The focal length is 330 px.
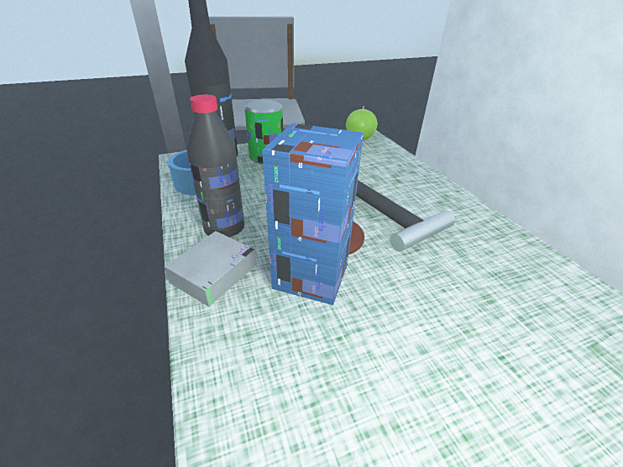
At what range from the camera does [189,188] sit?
1.871 ft

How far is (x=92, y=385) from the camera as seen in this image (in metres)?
0.997

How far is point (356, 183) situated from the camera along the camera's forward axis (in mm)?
363

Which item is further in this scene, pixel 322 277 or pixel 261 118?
pixel 261 118

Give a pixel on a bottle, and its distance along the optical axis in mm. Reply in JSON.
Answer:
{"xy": [207, 59], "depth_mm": 571}

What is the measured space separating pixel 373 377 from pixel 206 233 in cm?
30.4

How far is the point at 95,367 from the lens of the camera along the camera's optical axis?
104.4 centimetres

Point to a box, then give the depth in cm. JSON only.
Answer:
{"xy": [311, 207], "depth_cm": 31.8}

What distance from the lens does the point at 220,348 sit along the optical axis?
0.341 meters

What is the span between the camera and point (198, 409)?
29.2 cm

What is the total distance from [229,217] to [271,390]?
245 mm

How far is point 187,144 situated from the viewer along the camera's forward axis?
1.355 feet

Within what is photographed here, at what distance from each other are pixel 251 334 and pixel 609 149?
24.67 inches

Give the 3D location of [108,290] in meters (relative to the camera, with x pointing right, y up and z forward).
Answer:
(-0.808, -0.225, 1.301)

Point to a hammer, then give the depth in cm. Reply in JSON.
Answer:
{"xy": [405, 219], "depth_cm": 50.0}

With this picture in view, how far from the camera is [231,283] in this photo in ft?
1.326

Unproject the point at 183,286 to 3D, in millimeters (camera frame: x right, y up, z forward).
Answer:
(-153, -63, 392)

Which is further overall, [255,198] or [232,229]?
[255,198]

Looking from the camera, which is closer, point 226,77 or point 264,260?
point 264,260

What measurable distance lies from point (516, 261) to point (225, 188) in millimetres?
408
